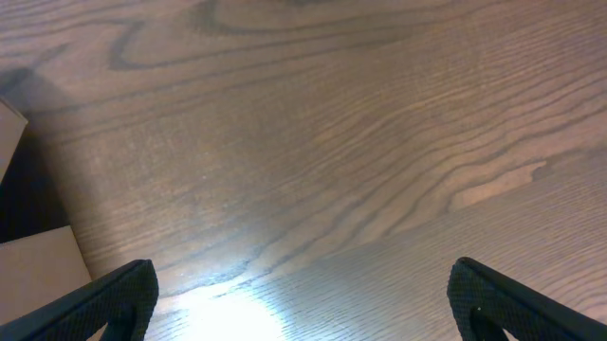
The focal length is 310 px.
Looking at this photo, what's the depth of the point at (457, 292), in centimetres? 9.1
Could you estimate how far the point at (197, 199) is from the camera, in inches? 12.2
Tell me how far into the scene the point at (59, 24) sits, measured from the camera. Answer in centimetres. 29.6
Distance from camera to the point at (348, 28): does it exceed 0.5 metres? Nope
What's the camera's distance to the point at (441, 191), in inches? 13.0
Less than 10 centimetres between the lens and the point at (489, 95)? Nope
